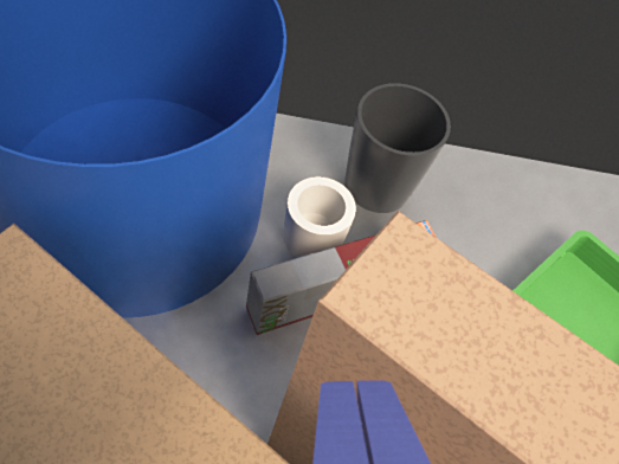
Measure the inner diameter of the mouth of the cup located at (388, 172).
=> 42 mm
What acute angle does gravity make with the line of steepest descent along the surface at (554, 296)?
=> 90 deg
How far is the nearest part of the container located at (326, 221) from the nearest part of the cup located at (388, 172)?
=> 14 mm
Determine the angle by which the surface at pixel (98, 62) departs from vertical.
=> 0 deg
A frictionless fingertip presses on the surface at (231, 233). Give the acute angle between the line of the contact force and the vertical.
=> 90 deg
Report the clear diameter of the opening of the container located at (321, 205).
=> 24 mm
